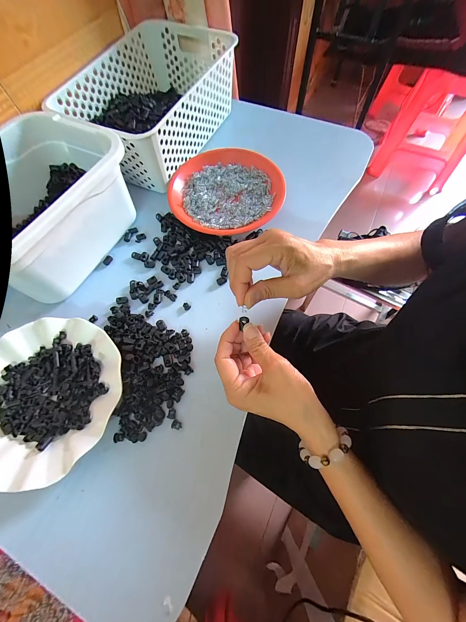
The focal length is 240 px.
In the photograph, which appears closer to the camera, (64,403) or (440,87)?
(64,403)

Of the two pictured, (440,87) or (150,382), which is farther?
(440,87)

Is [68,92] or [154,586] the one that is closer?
[154,586]

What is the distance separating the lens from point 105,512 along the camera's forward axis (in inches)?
9.72

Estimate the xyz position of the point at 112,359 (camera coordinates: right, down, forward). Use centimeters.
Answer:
(-14.9, 6.0, 30.3)

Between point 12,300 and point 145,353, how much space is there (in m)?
0.219

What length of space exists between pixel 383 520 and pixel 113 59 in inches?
29.74

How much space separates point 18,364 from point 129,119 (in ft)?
1.374

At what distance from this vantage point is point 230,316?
1.153ft

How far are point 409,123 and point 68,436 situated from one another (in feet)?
5.486

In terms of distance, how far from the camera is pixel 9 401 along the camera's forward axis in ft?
0.949

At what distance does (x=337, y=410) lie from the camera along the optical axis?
378mm

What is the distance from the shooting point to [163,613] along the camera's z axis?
217 millimetres

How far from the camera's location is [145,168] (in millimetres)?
396

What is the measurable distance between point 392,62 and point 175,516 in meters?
1.701

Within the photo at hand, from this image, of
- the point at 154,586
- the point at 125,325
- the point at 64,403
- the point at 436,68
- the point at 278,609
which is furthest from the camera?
the point at 436,68

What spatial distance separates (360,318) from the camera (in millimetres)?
995

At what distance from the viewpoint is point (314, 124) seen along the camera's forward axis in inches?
19.99

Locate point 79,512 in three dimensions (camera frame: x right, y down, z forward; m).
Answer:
(-0.155, 0.203, 0.247)

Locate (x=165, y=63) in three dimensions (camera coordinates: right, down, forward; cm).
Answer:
(-14.0, -51.0, 50.6)

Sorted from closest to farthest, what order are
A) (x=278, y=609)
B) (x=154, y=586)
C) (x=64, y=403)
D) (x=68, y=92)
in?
(x=154, y=586) → (x=64, y=403) → (x=68, y=92) → (x=278, y=609)

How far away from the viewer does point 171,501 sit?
0.830 ft

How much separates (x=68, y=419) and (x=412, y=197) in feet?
5.594
